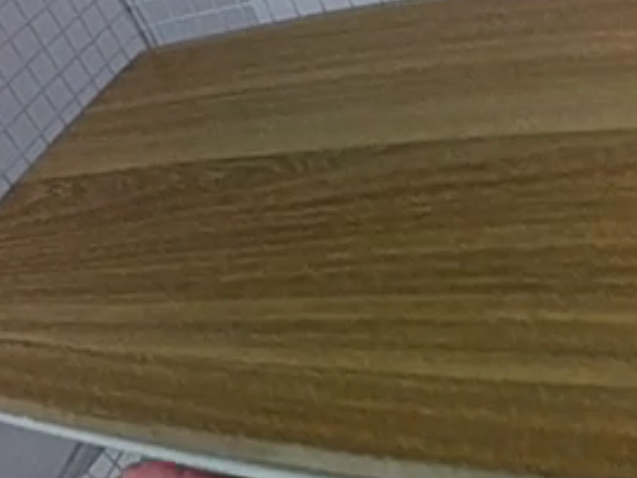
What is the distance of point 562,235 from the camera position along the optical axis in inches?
6.40

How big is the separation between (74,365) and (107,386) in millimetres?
17

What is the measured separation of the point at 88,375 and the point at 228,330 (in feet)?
0.132

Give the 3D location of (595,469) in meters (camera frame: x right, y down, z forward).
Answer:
(0.044, 0.037, 0.120)

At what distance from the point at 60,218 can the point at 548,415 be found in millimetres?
189

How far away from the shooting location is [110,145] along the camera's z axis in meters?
0.297

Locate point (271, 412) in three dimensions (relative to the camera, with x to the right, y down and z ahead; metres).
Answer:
(-0.010, 0.034, 0.159)

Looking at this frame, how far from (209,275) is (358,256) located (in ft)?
0.137

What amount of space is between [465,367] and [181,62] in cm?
22.7

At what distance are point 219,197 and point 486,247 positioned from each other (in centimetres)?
9.1

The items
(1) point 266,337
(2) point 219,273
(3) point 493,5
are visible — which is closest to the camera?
(1) point 266,337

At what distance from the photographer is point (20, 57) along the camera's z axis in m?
0.708

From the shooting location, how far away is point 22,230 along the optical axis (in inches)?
10.79

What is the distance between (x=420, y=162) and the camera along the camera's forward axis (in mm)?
204

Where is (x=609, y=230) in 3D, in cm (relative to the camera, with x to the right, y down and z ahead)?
(5.9, -0.2, 15.8)

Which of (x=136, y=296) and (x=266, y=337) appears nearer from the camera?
(x=266, y=337)

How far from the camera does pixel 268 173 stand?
0.230m

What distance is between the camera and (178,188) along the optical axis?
248mm

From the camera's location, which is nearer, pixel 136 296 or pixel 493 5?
pixel 136 296

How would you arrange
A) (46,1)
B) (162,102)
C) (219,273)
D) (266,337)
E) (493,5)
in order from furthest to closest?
(46,1), (162,102), (493,5), (219,273), (266,337)

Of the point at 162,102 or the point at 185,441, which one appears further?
the point at 162,102

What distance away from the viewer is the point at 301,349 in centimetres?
17.0

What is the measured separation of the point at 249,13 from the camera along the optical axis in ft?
2.906
